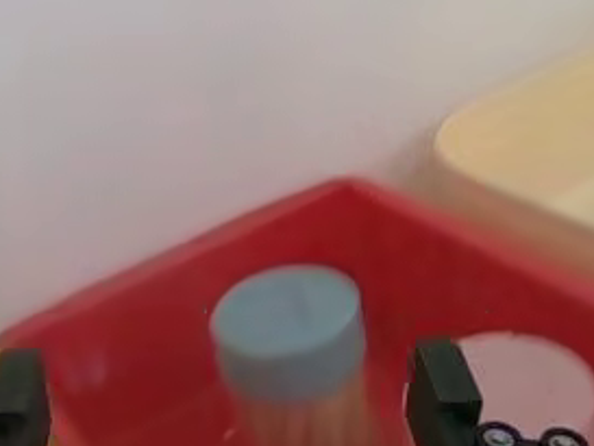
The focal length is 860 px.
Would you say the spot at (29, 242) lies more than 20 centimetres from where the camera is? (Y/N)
Y
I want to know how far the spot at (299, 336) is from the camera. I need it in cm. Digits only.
27.8
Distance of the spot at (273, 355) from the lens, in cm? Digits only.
27.2
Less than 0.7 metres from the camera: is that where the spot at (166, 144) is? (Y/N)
Y
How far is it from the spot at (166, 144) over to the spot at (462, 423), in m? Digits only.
0.230
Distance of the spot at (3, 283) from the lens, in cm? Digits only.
33.1
